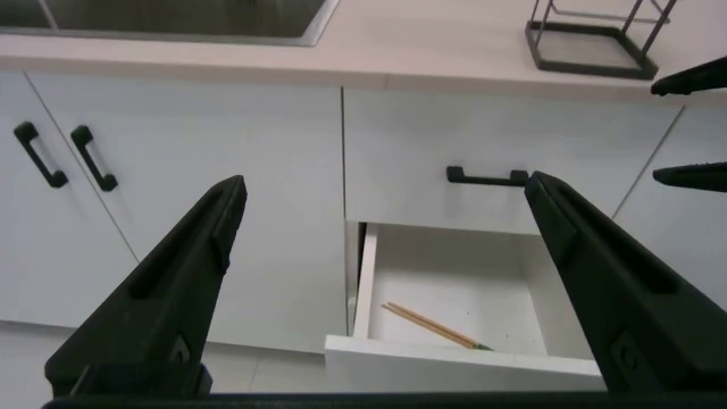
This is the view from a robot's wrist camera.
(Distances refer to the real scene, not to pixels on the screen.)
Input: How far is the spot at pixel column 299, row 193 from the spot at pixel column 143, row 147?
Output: 21.6 cm
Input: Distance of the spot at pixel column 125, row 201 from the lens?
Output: 57.0 cm
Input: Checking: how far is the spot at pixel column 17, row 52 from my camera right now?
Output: 42.2 cm
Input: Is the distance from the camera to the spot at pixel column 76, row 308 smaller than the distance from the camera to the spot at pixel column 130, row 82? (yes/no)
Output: no
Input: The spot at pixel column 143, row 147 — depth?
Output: 49.9 cm
